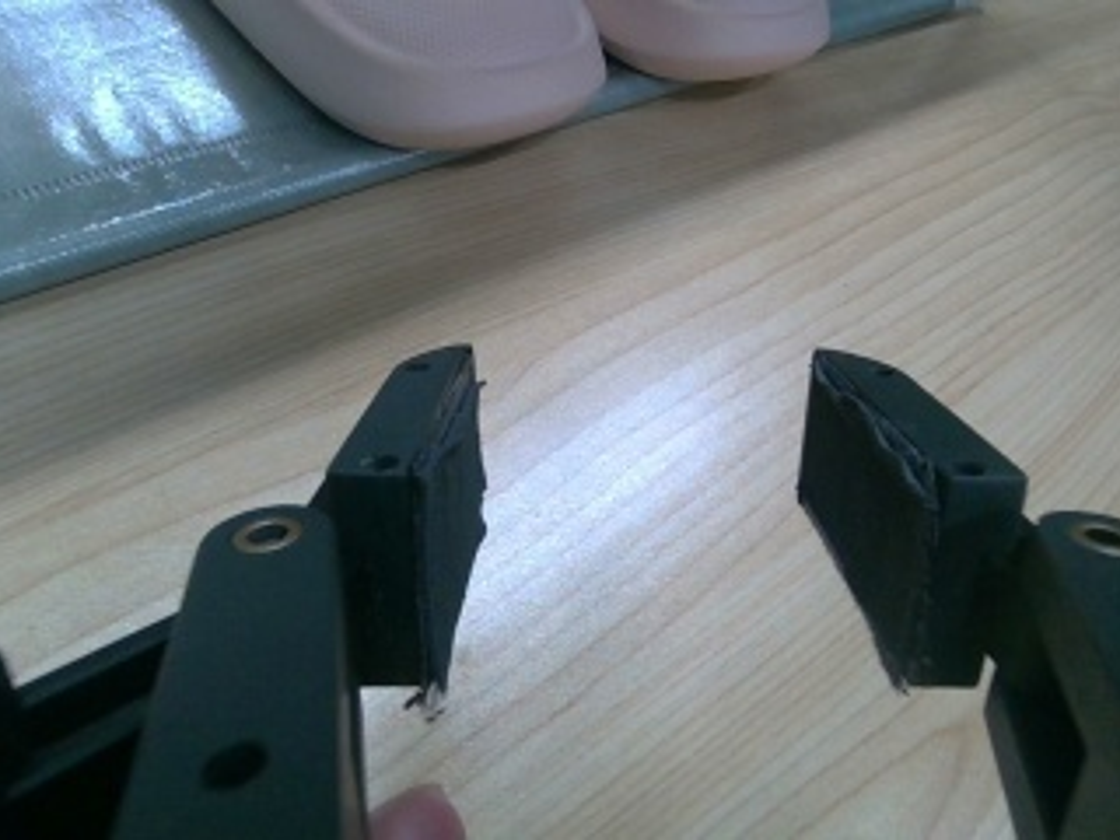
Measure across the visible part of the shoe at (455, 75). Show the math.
Physical size: about 8.8 cm
Opposite edges: (285, 75), (603, 75)
Size in the image = 603 - 285 = 318 px
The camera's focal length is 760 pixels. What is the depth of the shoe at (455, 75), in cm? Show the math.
Depth = focal length * physical size / size in the image = 760 * 8.8 / 318 = 21.0 cm
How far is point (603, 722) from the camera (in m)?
0.152
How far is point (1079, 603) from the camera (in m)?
0.064
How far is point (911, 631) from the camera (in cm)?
8.5
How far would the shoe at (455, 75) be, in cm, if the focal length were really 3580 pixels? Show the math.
Depth = focal length * physical size / size in the image = 3580 * 8.8 / 318 = 99.1 cm
